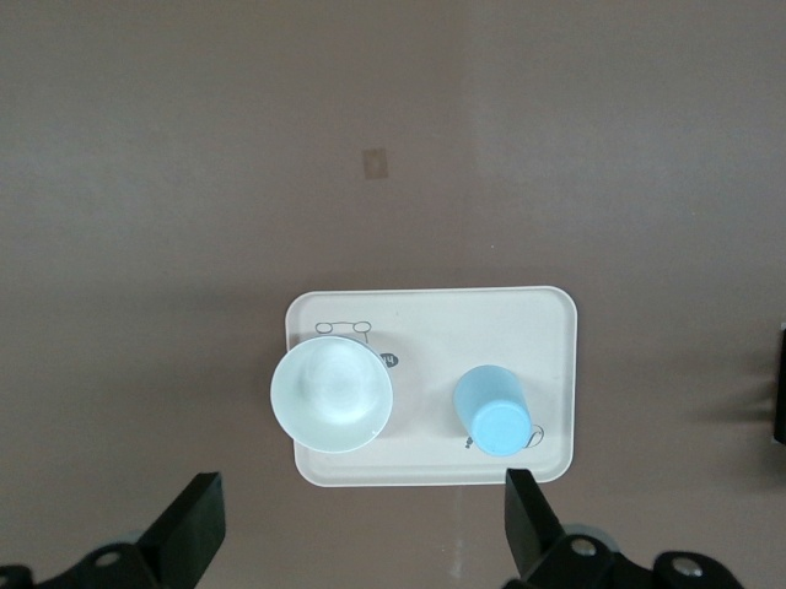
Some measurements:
the light blue cup along-axis offset from fingertips: 266 mm
the light blue cup sideways correction: Right by 94 mm
